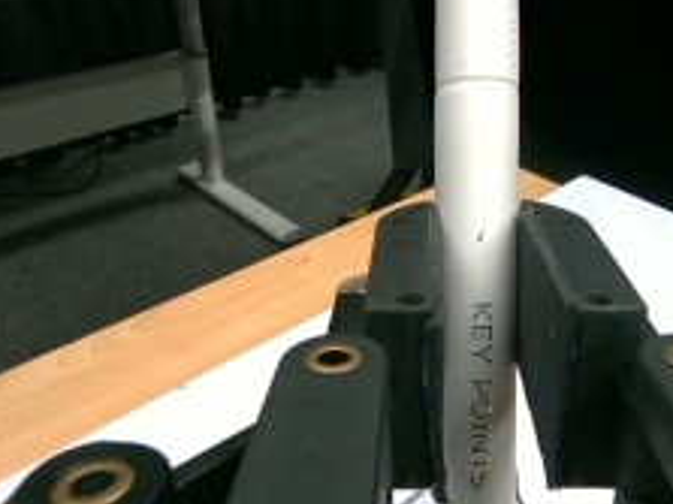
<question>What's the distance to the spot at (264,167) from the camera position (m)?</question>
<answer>around 2.154m</answer>
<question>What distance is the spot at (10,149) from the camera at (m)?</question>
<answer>around 1.648m</answer>
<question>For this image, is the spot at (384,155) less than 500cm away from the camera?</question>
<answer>yes</answer>
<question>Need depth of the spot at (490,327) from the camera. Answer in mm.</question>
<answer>around 93mm</answer>
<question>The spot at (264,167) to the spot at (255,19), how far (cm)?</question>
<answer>around 61.4cm</answer>
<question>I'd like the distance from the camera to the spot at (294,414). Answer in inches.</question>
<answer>around 2.5in</answer>
